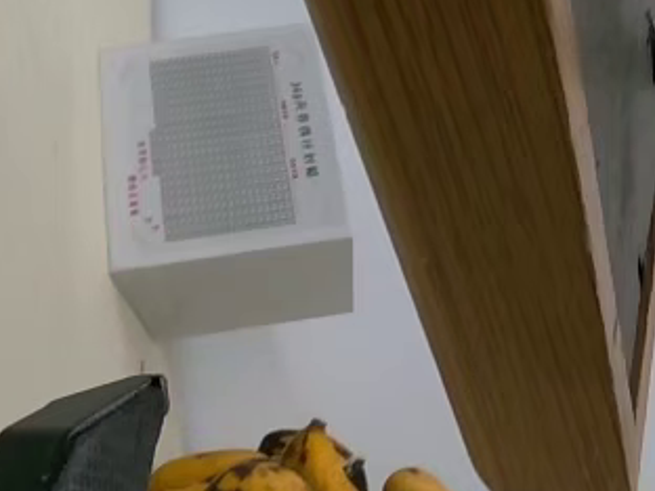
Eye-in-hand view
Q1. Work out whether the point at (103, 95) or the point at (590, 437) is the more distant one.
Options: the point at (103, 95) | the point at (590, 437)
A1. the point at (103, 95)

Q2. Work out whether the point at (614, 347) or the point at (95, 485) is the more distant one.
Options: the point at (95, 485) | the point at (614, 347)
A2. the point at (614, 347)

Q3. Work out whether the point at (158, 191) or the point at (521, 208) is the more distant one.
Options: the point at (158, 191) | the point at (521, 208)
A3. the point at (158, 191)

Q4. What is the distance between the camera and the point at (158, 114)?
Options: 49cm | 99cm | 405cm | 200cm
A4. 49cm

